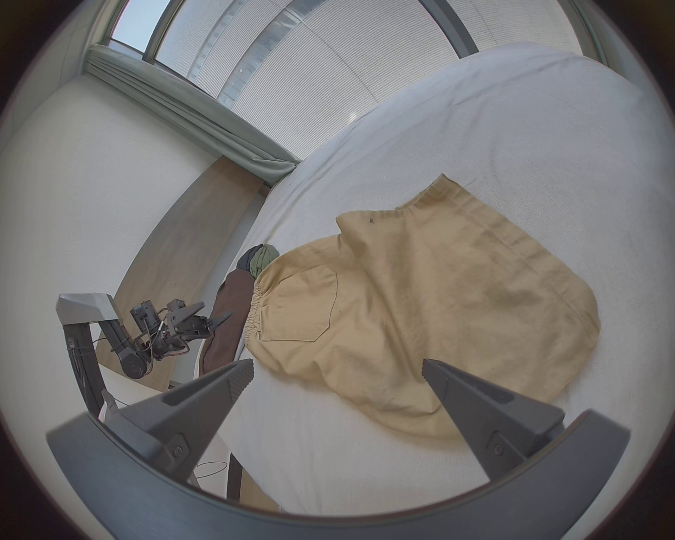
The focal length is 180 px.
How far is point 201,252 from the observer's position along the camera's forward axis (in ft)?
2.838

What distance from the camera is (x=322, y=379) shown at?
19.2 cm

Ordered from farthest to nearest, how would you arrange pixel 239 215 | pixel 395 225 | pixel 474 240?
pixel 239 215, pixel 395 225, pixel 474 240

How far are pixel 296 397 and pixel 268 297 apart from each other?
19.7cm

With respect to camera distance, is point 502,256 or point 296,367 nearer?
point 502,256

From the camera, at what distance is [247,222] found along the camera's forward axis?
1.144m

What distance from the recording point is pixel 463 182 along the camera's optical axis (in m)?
0.199

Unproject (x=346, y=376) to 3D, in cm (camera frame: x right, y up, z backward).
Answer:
(1.0, -10.7, -16.8)

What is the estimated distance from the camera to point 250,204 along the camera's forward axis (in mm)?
1190

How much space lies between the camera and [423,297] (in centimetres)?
17.7

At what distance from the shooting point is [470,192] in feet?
0.613

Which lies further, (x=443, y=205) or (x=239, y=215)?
(x=239, y=215)

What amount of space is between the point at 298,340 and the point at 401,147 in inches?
17.32

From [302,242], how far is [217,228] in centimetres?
84.4

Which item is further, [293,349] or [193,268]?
[193,268]

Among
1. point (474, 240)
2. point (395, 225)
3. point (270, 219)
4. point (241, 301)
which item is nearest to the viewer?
point (474, 240)

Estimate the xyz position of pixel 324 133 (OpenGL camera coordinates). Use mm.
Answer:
(-81, 931, -1063)

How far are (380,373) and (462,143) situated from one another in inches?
14.14

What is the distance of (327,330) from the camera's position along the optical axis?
0.229m

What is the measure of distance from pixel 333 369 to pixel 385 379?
0.060 m

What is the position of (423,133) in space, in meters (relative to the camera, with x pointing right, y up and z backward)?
(0.193, 0.304, -0.321)

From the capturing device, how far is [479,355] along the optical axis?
11.6 centimetres

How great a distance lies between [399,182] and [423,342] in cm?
26.2
